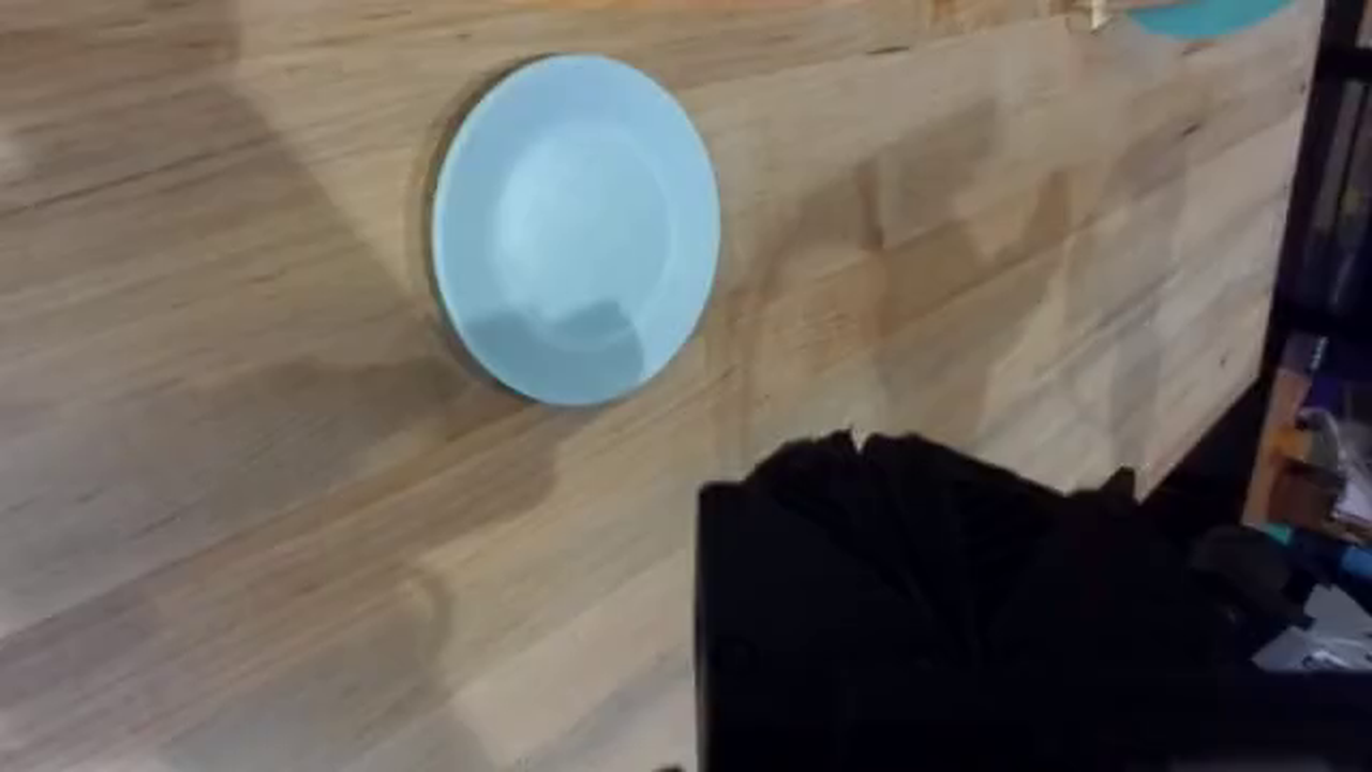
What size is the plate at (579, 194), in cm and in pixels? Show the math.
Physical span ≈ 11.3 cm
Edges: (575, 56), (575, 404)
Apparent span = 404 - 56 = 348 px
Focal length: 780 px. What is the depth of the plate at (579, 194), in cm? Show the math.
Depth = focal length × physical span / apparent span = 780 × 11.3 / 348 = 25.3 cm
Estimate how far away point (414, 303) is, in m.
0.235
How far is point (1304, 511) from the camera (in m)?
1.972
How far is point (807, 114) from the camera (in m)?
0.329
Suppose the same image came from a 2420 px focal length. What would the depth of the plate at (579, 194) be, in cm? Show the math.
Depth = focal length × physical span / apparent span = 2420 × 11.3 / 348 = 78.6 cm
